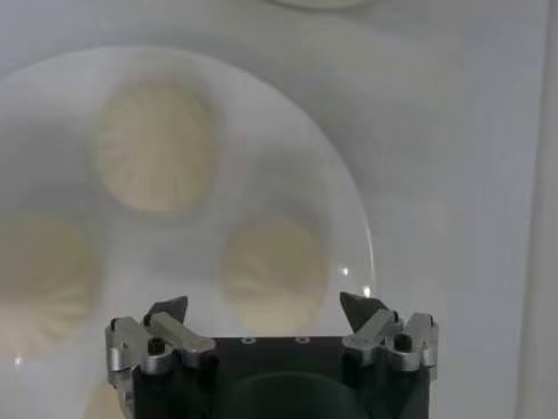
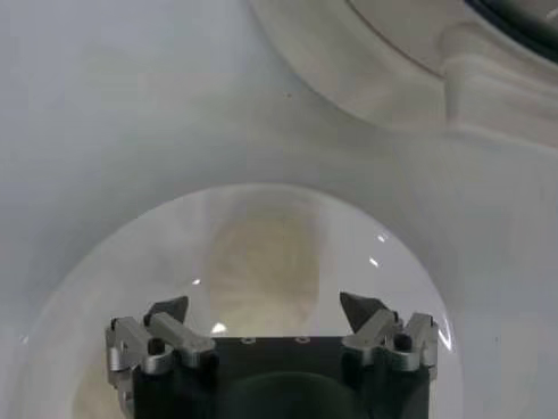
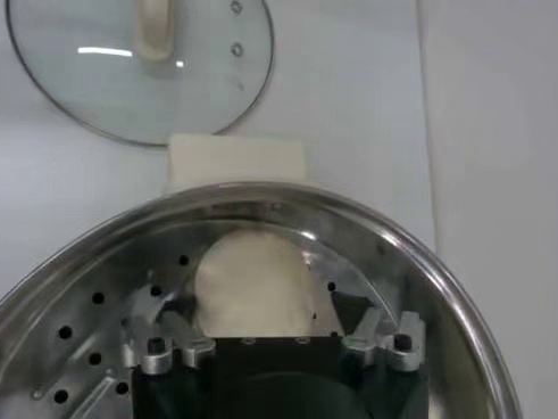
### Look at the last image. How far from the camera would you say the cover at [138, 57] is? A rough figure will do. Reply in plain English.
The camera sees the cover at [138, 57] at a depth of 399 mm.

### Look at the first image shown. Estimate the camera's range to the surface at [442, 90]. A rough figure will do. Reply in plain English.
From the lens, the surface at [442, 90] is about 344 mm away.

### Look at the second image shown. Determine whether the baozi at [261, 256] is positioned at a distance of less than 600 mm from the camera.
Yes

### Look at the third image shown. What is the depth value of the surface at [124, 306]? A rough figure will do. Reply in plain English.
Along the camera's viewing axis, the surface at [124, 306] is 216 mm out.

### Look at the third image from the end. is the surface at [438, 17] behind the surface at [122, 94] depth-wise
Yes

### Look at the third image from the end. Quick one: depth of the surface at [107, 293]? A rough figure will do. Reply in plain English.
The surface at [107, 293] sits 233 mm from the camera.

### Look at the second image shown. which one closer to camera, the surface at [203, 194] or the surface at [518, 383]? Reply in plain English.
Measured from the camera, the closer of the surface at [203, 194] and the surface at [518, 383] is the surface at [203, 194].

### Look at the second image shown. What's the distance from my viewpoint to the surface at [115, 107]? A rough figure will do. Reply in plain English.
Seen from the camera, the surface at [115, 107] lies at a depth of 242 mm.

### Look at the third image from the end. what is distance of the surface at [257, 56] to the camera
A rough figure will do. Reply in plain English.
The picture puts the surface at [257, 56] at a depth of 279 mm.

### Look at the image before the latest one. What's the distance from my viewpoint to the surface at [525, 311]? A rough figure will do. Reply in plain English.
From where the picture was taken, the surface at [525, 311] is about 341 mm away.

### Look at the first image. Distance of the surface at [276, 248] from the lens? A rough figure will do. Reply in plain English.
Along the camera's viewing axis, the surface at [276, 248] is 276 mm out.

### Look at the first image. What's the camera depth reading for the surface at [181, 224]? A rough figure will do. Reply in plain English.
The surface at [181, 224] is at a depth of 252 mm.

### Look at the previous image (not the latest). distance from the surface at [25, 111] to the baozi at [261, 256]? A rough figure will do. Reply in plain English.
The surface at [25, 111] and the baozi at [261, 256] are 180 mm apart.

